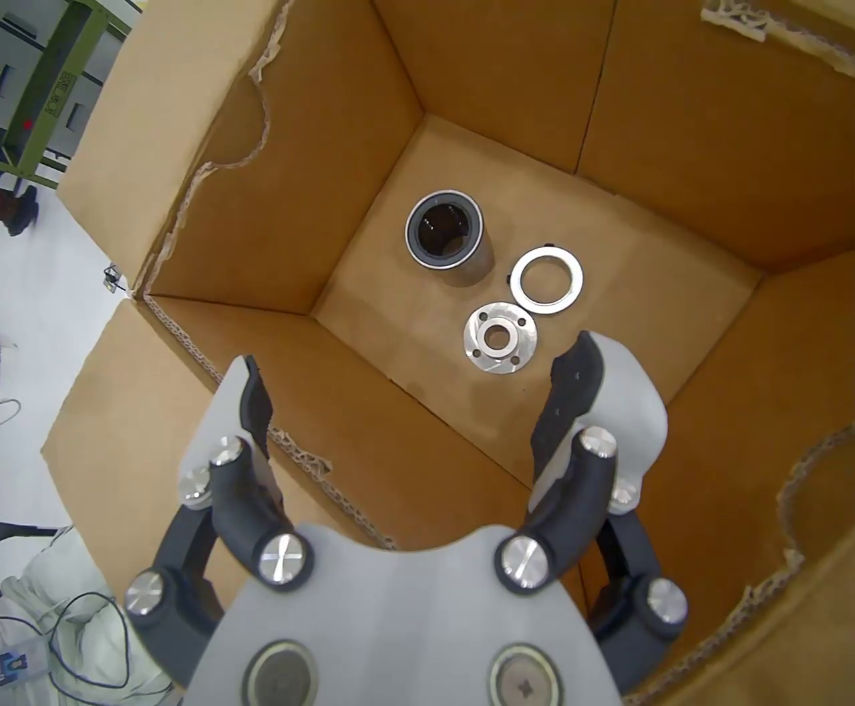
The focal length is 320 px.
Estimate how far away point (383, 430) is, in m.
0.200
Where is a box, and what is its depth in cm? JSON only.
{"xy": [254, 162], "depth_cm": 18.8}
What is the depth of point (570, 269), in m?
0.232
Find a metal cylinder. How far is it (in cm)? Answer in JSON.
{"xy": [446, 239], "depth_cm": 24.1}
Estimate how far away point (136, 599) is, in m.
0.058
